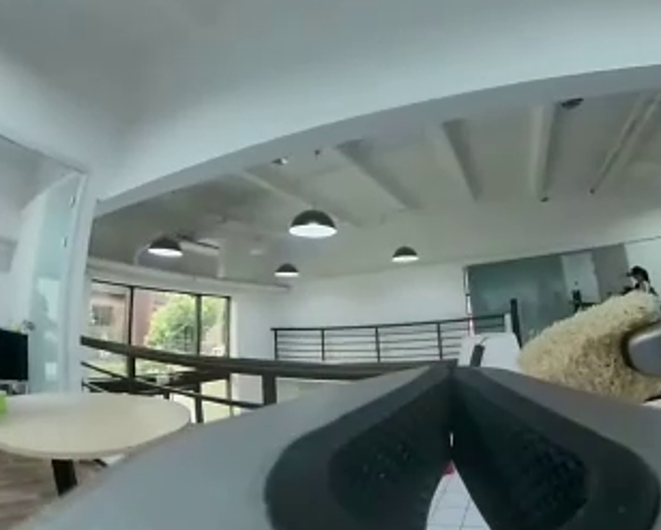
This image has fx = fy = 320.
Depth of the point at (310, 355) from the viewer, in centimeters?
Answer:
about 801 cm
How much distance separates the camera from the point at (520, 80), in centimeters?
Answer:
about 111 cm
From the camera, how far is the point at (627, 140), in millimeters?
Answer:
about 3189 mm
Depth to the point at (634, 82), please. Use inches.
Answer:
about 35 in
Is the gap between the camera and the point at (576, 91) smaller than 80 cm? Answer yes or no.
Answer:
no
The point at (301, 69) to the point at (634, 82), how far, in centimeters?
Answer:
about 185 cm
